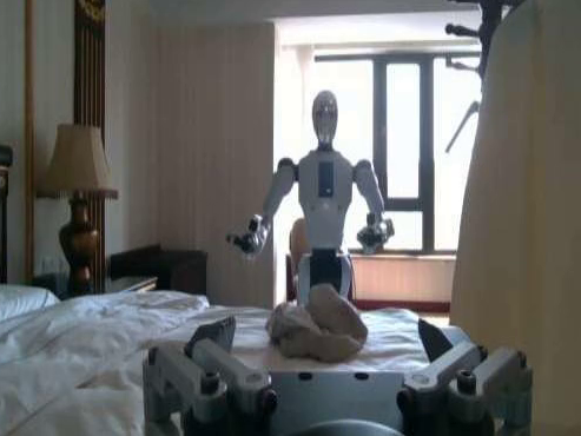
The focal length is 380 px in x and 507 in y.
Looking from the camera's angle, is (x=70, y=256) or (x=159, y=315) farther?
(x=70, y=256)

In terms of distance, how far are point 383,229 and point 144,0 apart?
112.67 inches

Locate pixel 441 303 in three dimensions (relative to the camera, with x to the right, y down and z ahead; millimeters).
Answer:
(1708, 724, 4279)

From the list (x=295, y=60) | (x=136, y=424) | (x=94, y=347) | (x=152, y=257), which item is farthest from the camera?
(x=295, y=60)

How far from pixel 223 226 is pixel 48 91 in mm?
1719

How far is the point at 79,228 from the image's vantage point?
7.653 ft

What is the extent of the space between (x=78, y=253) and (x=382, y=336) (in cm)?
186.1

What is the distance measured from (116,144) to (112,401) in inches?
97.43

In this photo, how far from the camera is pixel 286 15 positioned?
354.5 centimetres

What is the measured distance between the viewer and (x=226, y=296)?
3683 millimetres

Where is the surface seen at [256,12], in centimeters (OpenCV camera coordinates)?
(-32.1, -145.8, 358.1)

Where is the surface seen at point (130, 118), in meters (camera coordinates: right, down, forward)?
(-1.377, -0.644, 3.316)

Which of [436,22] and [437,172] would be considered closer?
[436,22]

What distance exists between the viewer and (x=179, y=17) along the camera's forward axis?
12.063 ft

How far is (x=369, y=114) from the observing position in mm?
4670

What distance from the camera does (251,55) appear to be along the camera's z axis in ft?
12.203

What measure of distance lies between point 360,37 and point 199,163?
1.955 meters

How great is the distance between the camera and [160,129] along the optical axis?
3.813 metres

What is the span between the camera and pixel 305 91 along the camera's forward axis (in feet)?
15.013

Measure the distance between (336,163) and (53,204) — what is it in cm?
178.0

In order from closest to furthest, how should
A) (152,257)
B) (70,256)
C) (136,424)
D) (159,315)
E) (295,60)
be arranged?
(136,424), (159,315), (70,256), (152,257), (295,60)

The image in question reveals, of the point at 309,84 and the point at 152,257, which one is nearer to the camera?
the point at 152,257

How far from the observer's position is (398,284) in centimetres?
443.9
